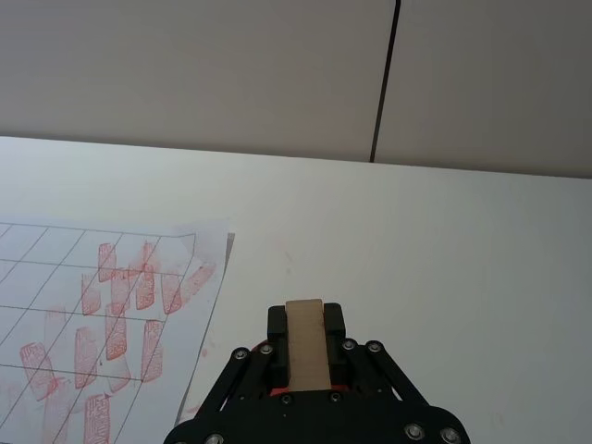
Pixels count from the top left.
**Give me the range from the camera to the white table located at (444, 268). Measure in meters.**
About 0.277 meters

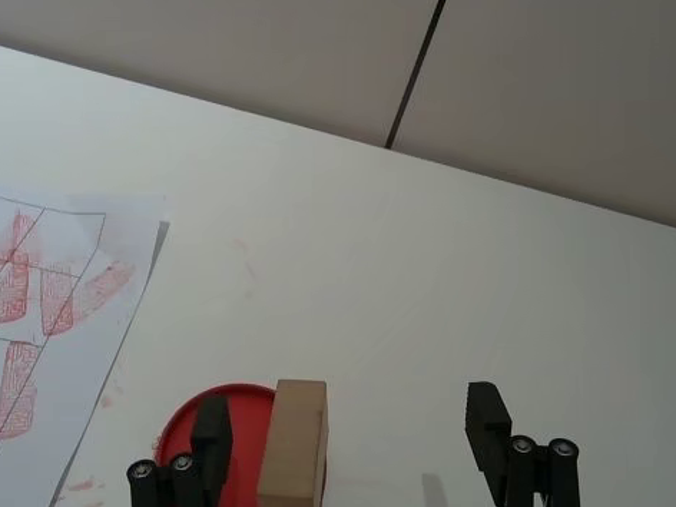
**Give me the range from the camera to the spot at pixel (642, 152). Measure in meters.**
About 0.357 meters

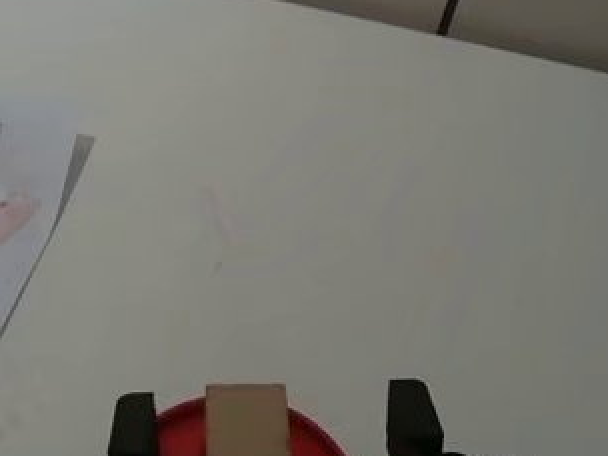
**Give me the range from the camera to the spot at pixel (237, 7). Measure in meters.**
About 0.318 meters

